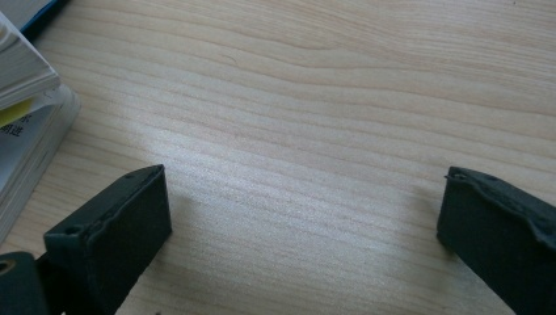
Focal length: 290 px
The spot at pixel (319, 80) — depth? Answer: about 0.118 metres
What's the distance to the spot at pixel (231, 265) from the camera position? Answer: about 0.092 metres
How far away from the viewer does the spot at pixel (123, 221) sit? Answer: about 0.063 metres
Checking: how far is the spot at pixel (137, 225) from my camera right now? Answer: about 0.068 metres
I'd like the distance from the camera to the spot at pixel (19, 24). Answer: about 0.116 metres
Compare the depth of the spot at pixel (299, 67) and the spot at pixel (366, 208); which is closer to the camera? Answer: the spot at pixel (366, 208)
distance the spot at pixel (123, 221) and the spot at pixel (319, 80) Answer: about 0.088 metres
